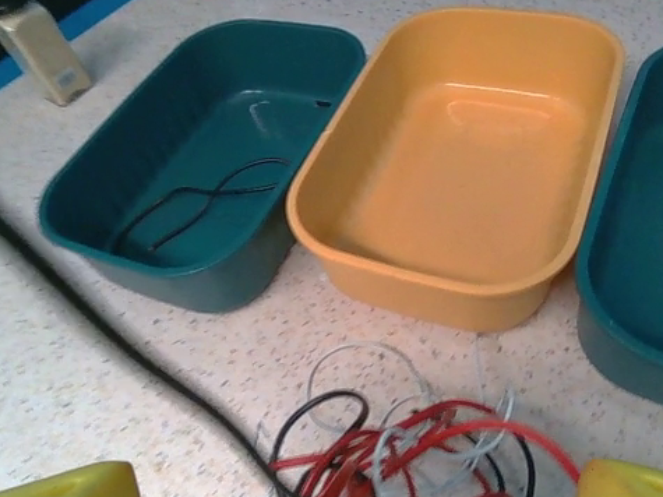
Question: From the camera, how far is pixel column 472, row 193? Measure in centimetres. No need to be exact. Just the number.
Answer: 38

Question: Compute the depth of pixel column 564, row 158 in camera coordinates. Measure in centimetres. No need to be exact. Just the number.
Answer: 38

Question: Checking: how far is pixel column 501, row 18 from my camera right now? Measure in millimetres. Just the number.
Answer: 403

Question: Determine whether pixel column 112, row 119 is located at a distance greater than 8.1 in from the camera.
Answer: Yes

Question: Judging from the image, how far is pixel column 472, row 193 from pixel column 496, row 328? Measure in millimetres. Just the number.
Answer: 115

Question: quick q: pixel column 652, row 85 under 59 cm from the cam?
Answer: Yes

